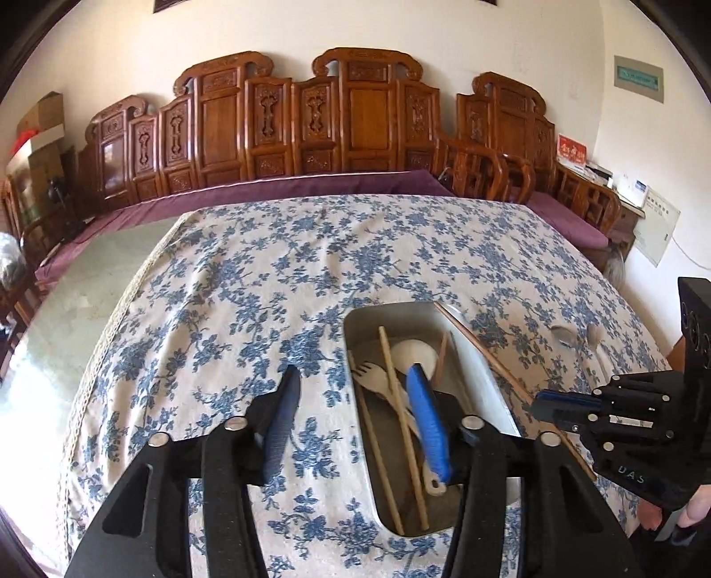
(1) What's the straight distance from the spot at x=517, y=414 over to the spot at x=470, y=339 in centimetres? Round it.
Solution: 10 cm
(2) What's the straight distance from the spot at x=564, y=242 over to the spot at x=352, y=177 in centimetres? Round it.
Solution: 87 cm
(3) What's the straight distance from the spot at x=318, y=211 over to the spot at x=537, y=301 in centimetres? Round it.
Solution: 46 cm
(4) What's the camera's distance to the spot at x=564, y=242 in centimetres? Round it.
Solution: 54 cm
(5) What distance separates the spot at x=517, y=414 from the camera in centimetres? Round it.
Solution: 23 cm
